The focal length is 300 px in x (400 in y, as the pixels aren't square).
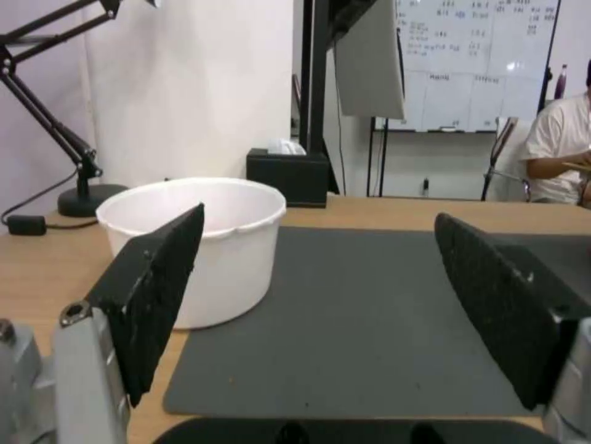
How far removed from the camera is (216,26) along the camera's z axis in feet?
2.53

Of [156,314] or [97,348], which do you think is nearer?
[97,348]

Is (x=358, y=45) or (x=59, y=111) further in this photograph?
(x=358, y=45)

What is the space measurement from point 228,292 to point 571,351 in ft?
0.99

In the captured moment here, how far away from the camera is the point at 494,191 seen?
2.17 meters

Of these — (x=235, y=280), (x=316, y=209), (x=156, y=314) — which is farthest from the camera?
(x=316, y=209)

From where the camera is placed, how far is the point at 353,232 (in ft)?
2.01

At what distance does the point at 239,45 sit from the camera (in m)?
0.78

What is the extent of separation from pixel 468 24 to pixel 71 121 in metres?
3.13

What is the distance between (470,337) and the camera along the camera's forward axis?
346 millimetres

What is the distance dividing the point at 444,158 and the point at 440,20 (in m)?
1.00

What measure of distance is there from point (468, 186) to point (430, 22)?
1.35 m

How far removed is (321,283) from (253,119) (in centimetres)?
50.1

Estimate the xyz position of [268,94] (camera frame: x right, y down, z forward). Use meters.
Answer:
(-0.071, -0.260, 0.811)

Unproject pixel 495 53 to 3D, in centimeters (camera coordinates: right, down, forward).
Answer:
(189.6, -118.4, 278.5)

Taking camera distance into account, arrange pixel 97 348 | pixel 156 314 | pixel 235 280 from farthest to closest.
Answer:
pixel 235 280 → pixel 156 314 → pixel 97 348

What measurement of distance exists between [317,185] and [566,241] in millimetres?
541

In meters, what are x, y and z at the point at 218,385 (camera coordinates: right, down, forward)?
(-0.070, 0.113, 0.274)

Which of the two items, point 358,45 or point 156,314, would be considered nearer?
point 156,314

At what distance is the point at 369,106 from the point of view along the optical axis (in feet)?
6.45

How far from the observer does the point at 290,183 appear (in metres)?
0.73

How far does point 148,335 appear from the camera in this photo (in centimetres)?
8.6

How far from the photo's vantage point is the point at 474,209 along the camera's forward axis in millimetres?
813
